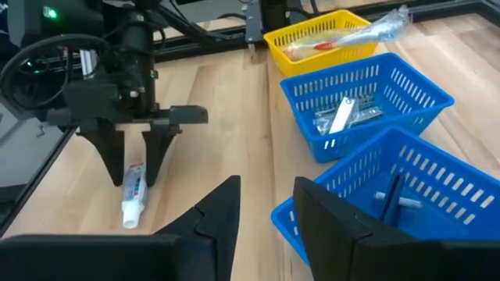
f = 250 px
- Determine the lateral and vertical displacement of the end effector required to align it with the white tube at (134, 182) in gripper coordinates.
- left: 14.7 centimetres, then down: 9.7 centimetres
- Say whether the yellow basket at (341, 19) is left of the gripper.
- no
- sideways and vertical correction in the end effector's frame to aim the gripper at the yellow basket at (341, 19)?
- right: 15.0 centimetres, then up: 10.0 centimetres
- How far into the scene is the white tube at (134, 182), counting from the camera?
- 30.4 centimetres
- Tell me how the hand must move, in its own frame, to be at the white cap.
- left: 13.7 centimetres, then down: 11.0 centimetres, then forward: 13.6 centimetres
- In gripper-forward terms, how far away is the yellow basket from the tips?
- 38.5 centimetres
